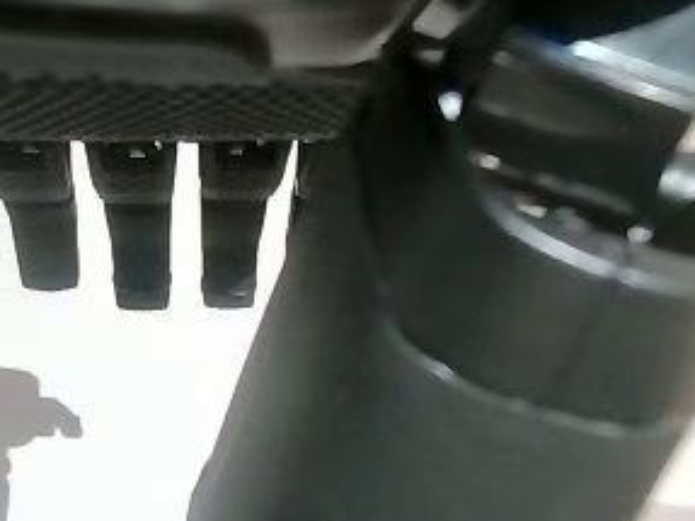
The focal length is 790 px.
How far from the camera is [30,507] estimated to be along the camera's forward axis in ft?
1.804

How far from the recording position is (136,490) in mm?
592

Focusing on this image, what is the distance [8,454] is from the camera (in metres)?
0.557

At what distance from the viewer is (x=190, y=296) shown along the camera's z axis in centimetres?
67.3
